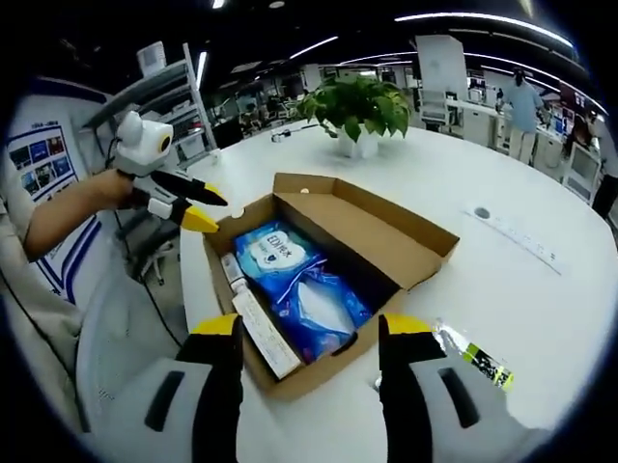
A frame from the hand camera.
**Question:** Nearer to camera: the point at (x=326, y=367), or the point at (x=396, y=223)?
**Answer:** the point at (x=326, y=367)

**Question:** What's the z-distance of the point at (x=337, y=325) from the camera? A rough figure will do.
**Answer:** 19 centimetres

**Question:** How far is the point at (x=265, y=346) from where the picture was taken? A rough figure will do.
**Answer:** 17 centimetres

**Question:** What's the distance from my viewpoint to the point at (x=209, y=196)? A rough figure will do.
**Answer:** 29 centimetres

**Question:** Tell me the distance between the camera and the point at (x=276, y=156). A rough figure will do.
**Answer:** 87 centimetres

